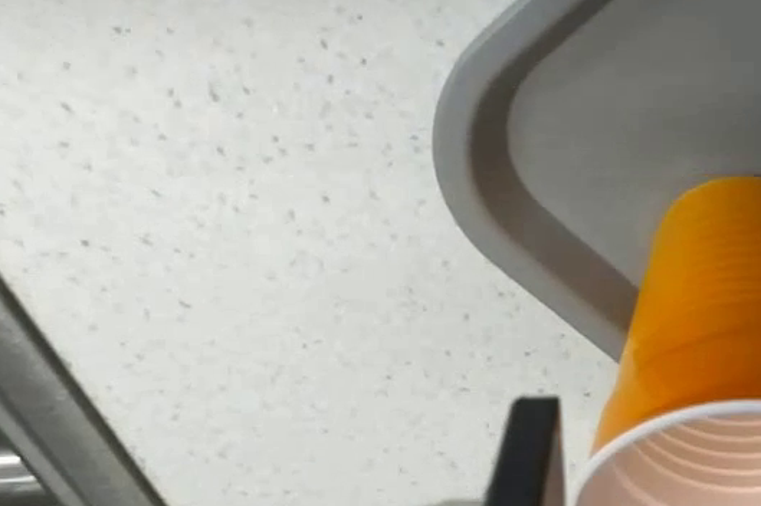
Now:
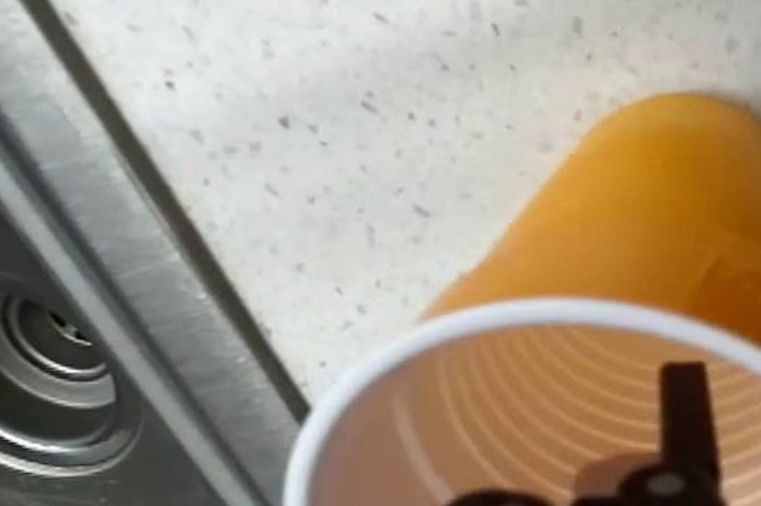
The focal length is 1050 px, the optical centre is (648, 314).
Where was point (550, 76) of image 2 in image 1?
[271, 240]
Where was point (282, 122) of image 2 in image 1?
[82, 244]
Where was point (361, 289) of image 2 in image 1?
[138, 346]
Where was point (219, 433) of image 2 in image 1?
[28, 424]
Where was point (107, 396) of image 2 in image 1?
out of view
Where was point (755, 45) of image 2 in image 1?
[406, 240]
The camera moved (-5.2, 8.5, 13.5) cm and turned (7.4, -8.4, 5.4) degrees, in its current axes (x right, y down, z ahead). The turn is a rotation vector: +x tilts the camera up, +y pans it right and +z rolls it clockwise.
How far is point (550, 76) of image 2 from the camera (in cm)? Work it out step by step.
Same point in image 1: (271, 240)
Lens distortion: small
With the camera's turn undone = (271, 240) rotated by (-7.4, 8.4, -5.4) degrees = (438, 403)
Parallax in y = 403 - 76 = 327 px
Pixels from centre = 403 - 314 = 89 px
Depth = (focal length * move down - pixels from centre * move ahead) / parallax = (1050 * 8.5 - 89 * 13.5) / 327 = (8925 - 1201.5) / 327 = 7723.5 / 327 = 23.6 cm
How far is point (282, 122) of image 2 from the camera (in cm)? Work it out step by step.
Same point in image 1: (82, 244)
Lens distortion: small
With the camera's turn undone = (82, 244) rotated by (-7.4, 8.4, -5.4) degrees = (268, 423)
Parallax in y = 423 - 122 = 301 px
Pixels from centre = 423 - 314 = 109 px
Depth = (focal length * move down - pixels from centre * move ahead) / parallax = (1050 * 8.5 - 109 * 13.5) / 301 = (8925 - 1471.5) / 301 = 7453.5 / 301 = 24.8 cm
